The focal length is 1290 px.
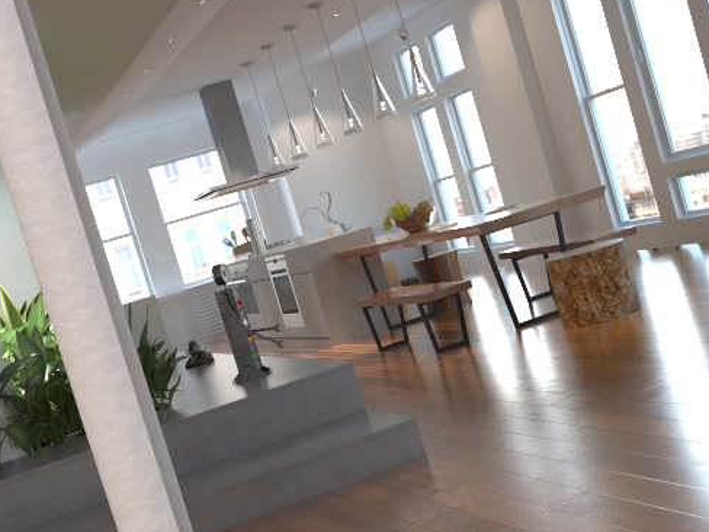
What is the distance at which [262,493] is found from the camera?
480cm

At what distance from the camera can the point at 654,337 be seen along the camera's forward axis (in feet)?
20.1

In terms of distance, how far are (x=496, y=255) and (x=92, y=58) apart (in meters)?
6.54

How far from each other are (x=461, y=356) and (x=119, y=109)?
5197 mm

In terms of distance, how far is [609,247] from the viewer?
7.18 m

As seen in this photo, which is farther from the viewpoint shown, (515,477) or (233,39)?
(233,39)

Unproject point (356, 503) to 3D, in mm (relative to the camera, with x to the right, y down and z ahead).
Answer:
(8, 840, 4528)

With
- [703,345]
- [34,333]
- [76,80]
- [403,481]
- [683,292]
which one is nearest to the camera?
[403,481]

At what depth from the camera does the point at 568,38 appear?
1087cm

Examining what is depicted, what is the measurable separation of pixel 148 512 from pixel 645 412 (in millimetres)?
3053

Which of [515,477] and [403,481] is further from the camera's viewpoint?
[403,481]

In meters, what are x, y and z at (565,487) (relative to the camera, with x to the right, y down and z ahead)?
(0.65, 0.68, 3.91)

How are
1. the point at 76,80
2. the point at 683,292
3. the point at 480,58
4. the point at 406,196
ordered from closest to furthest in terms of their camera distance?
the point at 683,292, the point at 76,80, the point at 480,58, the point at 406,196

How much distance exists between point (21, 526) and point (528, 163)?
297 inches

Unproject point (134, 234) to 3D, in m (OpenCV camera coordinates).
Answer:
(-2.52, -0.35, 14.81)

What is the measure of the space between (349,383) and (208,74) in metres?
6.62

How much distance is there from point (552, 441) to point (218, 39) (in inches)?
239

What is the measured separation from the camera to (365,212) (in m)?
15.0

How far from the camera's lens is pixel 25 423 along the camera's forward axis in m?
5.60

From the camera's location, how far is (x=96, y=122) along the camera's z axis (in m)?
11.1

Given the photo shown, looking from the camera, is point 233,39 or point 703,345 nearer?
point 703,345

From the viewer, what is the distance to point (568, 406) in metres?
5.13

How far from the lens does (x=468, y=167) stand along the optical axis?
528 inches
